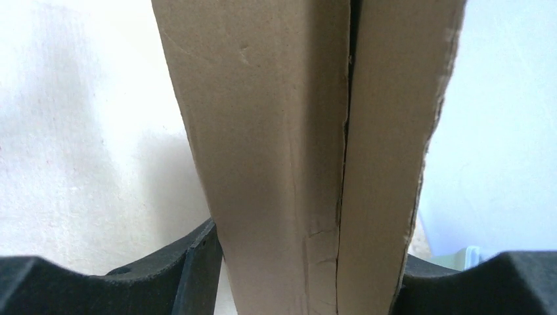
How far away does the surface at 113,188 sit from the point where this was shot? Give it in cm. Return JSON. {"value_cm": 26.3}
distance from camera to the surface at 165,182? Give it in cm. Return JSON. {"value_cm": 29.3}
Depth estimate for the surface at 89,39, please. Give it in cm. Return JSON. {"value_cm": 29.0}
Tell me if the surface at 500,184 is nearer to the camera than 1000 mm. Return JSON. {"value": true}
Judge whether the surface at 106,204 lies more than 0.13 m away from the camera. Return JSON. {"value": true}
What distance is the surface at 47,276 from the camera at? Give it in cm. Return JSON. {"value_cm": 3.9}
